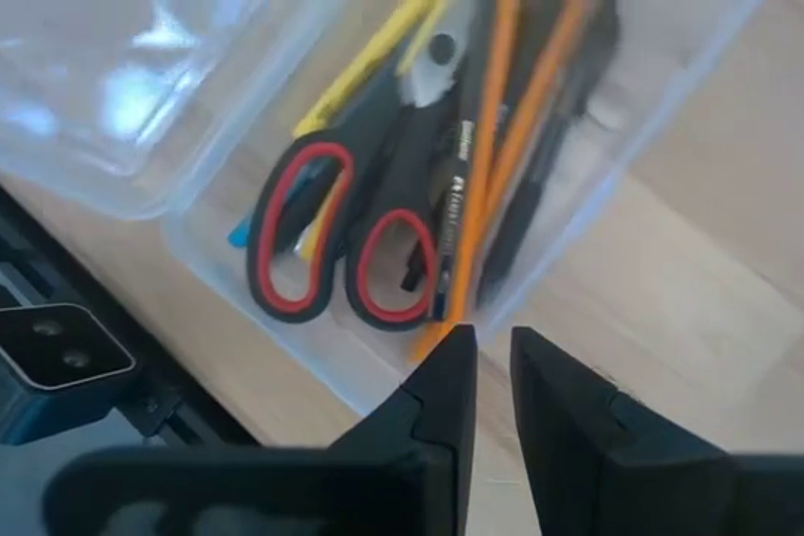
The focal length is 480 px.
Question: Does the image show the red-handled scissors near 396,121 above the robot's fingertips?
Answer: yes

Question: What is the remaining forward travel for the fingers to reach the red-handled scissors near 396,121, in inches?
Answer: 4.1 in

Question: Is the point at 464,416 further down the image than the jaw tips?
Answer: yes

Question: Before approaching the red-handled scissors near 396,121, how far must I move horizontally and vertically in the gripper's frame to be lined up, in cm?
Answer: 3.1 cm left and 4.3 cm up

